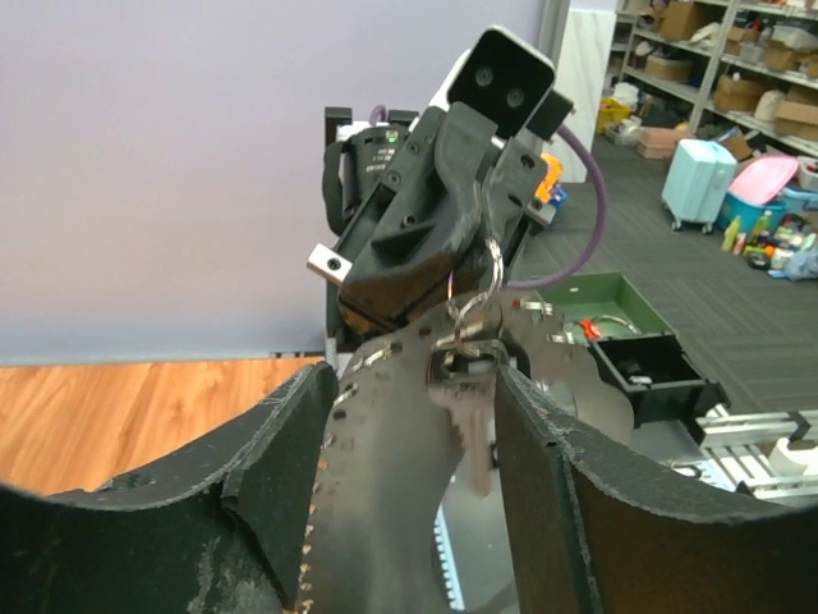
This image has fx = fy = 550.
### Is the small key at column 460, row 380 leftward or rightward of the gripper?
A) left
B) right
B

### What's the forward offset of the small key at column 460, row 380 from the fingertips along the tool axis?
0.006 m

